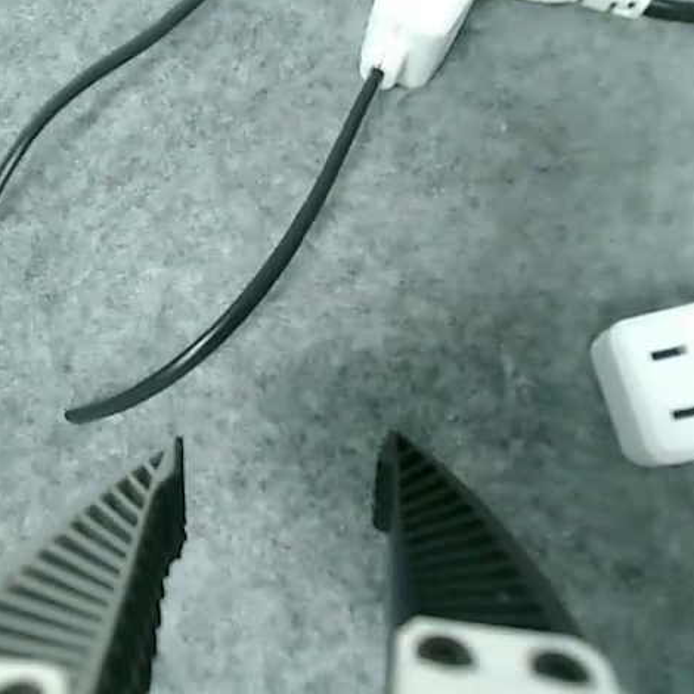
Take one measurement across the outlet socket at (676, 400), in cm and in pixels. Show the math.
Physical size ≈ 3.0 cm
Edge pixels: (655, 312), (691, 460)
Size in pixels = √((691 − 655)² + (460 − 312)²) = 152 px
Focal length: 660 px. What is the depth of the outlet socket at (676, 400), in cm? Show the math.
Distance = focal length × physical size / size in pixels = 660 × 3.0 / 152 = 13.0 cm
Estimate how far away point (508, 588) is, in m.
0.085
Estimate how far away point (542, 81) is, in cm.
16.9
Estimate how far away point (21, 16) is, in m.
0.212
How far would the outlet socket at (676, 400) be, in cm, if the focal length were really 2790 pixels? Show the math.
Distance = focal length × physical size / size in pixels = 2790 × 3.0 / 152 = 55.1 cm
